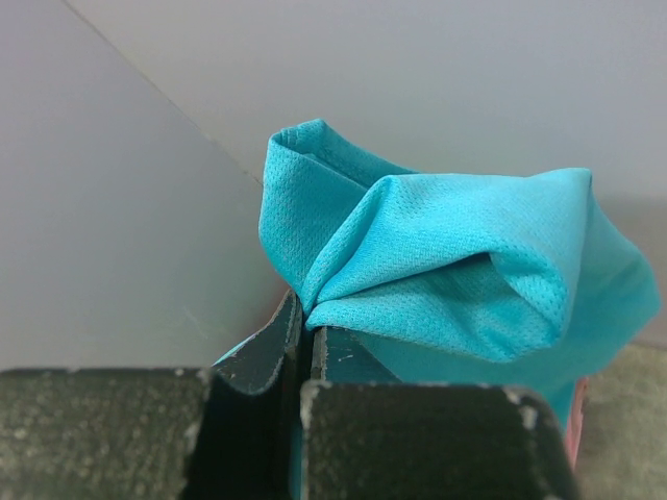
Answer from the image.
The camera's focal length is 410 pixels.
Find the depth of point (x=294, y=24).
around 0.225 m
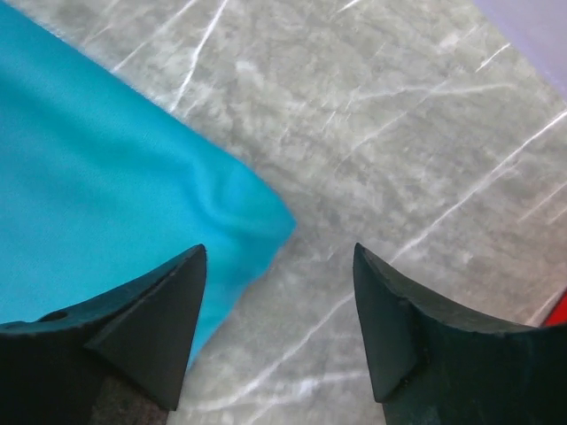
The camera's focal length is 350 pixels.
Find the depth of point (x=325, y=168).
around 0.220 m
